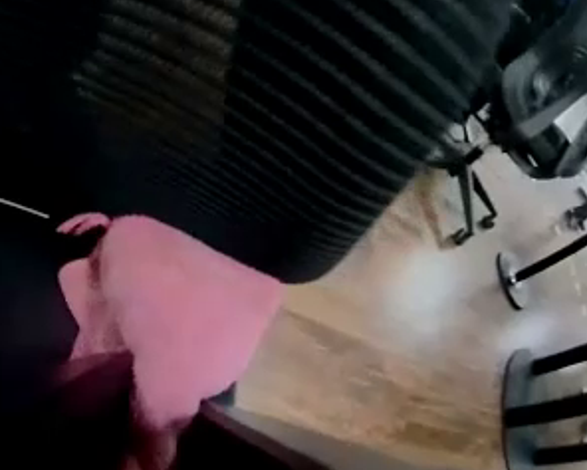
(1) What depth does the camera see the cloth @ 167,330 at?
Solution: roughly 10.1 centimeters
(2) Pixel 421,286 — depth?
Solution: roughly 102.8 centimeters
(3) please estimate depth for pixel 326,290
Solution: roughly 82.9 centimeters
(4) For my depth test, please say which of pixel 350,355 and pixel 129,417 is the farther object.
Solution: pixel 350,355
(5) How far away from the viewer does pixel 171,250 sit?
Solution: roughly 10.9 centimeters
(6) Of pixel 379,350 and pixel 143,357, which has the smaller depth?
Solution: pixel 143,357
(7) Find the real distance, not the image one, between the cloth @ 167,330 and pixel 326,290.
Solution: roughly 74.8 centimeters
